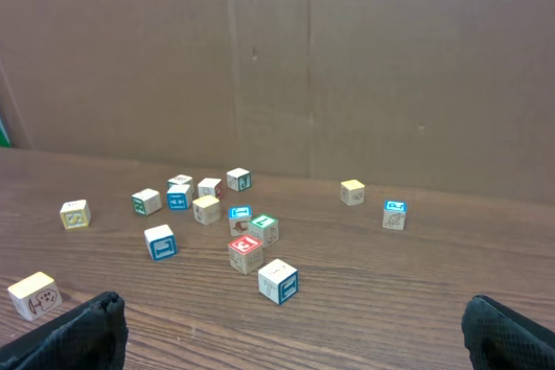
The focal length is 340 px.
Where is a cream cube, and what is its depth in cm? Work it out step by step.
Position in the image: (76, 214)
Endpoints: (73, 202), (77, 226)
Size in the image = sqrt((77 - 73)^2 + (226 - 202)^2) = 24 px
Actual size: about 3.7 cm
Distance from the camera = focal length * actual size / size in the image = 340 * 3.7 / 24 = 52.4 cm
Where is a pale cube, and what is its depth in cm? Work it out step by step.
Position in the image: (160, 238)
Endpoints: (155, 226), (165, 257)
Size in the image = sqrt((165 - 155)^2 + (257 - 226)^2) = 33 px
Actual size: about 4.1 cm
Distance from the camera = focal length * actual size / size in the image = 340 * 4.1 / 33 = 42.2 cm
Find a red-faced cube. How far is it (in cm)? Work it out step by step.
Position in the image: (246, 247)
Endpoints: (244, 235), (247, 273)
Size in the image = sqrt((247 - 244)^2 + (273 - 235)^2) = 38 px
Actual size: about 4.5 cm
Distance from the camera = focal length * actual size / size in the image = 340 * 4.5 / 38 = 40.3 cm
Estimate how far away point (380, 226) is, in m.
0.493
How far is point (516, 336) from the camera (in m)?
0.074
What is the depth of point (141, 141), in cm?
76.0
